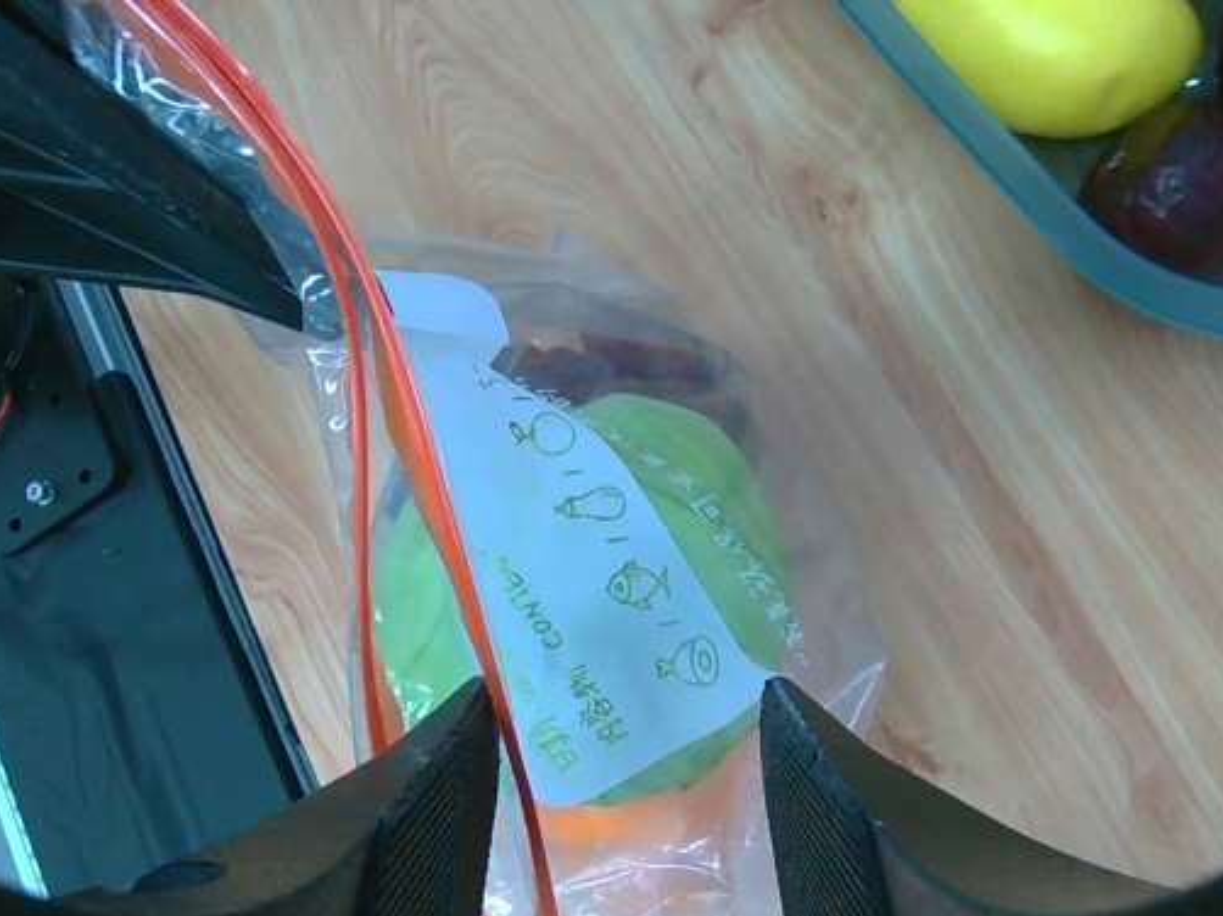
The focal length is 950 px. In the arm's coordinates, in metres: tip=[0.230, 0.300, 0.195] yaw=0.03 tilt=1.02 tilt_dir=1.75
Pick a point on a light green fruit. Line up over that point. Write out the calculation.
Light green fruit: pixel (422, 644)
Going straight down, the gripper lands at: (666, 710)
Gap right in the picture ≈ -0.050 m
Gap up in the picture ≈ 0.013 m
Picture right, in the arm's axes = (cos(yaw), sin(yaw)) = (cos(0.03), sin(0.03)) = (1.000, 0.030)
Picture up, in the arm's axes = (-sin(yaw), cos(yaw)) = (-0.030, 1.000)
Move = gap right × picture right + gap up × picture up = -0.050 × (1.000, 0.030) + 0.013 × (-0.030, 1.000) = (-0.050, 0.011) m
New position = tip + move = (0.230, 0.300) + (-0.050, 0.011) = (0.180, 0.311) m
Distance to move = √((-0.050)² + 0.011²) = 0.051 m
Lined up before moving (within 0.02 m)? 0.051 ≥ 0.02, so no
